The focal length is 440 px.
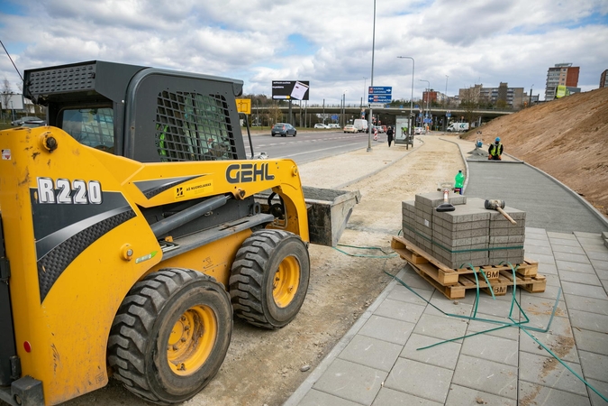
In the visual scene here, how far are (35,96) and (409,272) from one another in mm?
5090

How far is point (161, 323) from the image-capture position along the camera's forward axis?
122 inches

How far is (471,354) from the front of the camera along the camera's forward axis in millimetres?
4223

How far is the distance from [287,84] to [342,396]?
74.1 meters

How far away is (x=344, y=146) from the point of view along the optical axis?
3566 cm

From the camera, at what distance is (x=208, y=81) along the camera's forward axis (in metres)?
4.29

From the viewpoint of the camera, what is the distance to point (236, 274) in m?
4.34

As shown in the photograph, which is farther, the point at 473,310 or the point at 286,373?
the point at 473,310

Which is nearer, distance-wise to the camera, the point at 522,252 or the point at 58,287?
the point at 58,287

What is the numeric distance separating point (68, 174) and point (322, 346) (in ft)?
9.62

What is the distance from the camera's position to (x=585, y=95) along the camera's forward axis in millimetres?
41469

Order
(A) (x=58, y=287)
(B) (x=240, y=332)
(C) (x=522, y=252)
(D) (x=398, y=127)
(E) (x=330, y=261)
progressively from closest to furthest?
(A) (x=58, y=287)
(B) (x=240, y=332)
(C) (x=522, y=252)
(E) (x=330, y=261)
(D) (x=398, y=127)

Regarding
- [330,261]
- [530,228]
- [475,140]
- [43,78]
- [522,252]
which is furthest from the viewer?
[475,140]

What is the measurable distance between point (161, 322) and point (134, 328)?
0.60 ft

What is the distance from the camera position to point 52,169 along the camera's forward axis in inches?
106

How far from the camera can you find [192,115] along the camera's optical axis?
13.6ft

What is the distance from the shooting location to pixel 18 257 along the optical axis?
262 cm

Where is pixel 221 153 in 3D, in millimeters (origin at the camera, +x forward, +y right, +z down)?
(4523, -858, -508)

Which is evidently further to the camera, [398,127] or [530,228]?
[398,127]

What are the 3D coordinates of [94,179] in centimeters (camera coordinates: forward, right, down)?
(292, -140, -15)

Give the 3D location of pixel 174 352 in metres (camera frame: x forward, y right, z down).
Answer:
(3.50, -1.04, 1.19)

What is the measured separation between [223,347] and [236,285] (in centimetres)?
70

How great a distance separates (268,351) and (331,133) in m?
65.8
